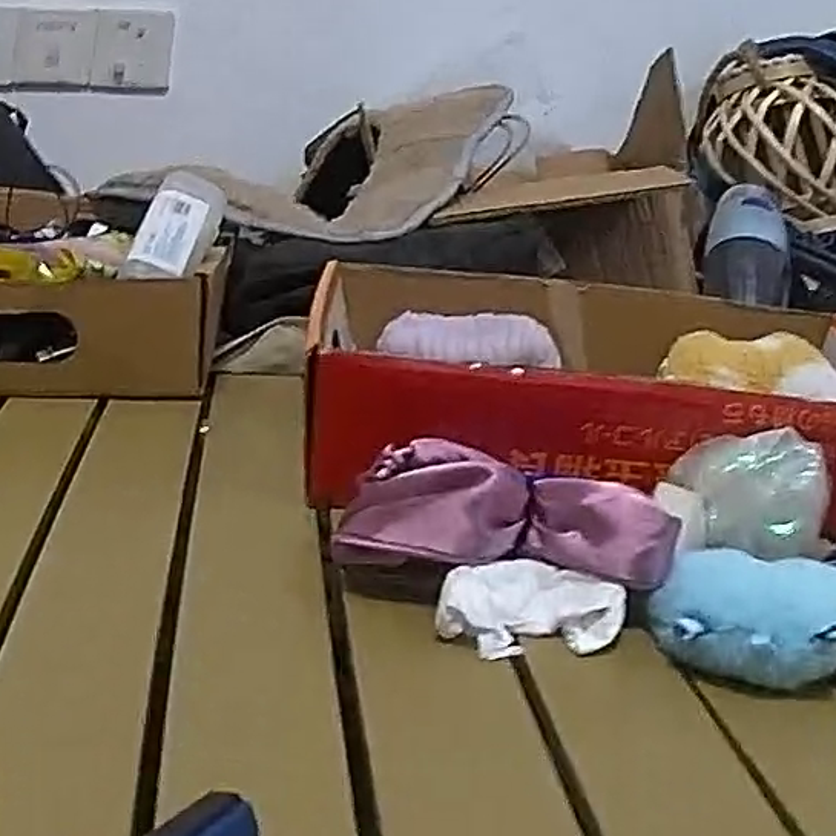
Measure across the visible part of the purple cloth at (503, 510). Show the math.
Actual size ≈ 11.8 cm
Edge pixels: (352, 497), (678, 526)
Apparent size = sqrt((678 - 352)^2 + (526 - 497)^2) = 327 px
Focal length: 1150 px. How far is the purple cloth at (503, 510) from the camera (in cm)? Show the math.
Depth = focal length * actual size / apparent size = 1150 * 11.8 / 327 = 41.5 cm
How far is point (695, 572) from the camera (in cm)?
40.4
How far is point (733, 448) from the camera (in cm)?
47.3
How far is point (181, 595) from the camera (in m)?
0.401
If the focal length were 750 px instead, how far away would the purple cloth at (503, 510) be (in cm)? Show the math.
Depth = focal length * actual size / apparent size = 750 * 11.8 / 327 = 27.1 cm
